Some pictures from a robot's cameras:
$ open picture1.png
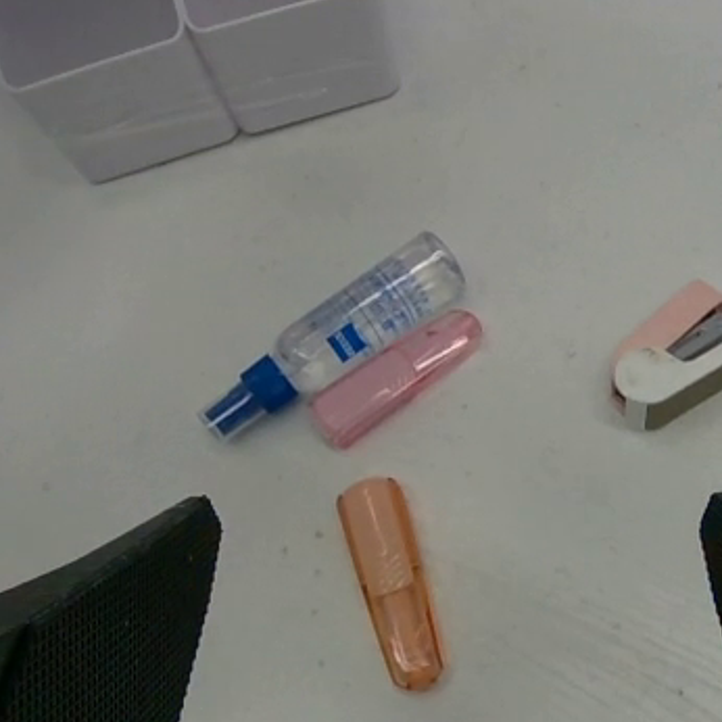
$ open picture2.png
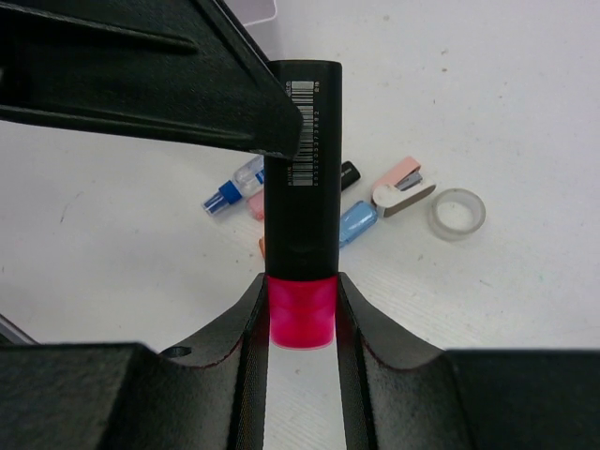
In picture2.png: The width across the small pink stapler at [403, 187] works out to 3.9cm.
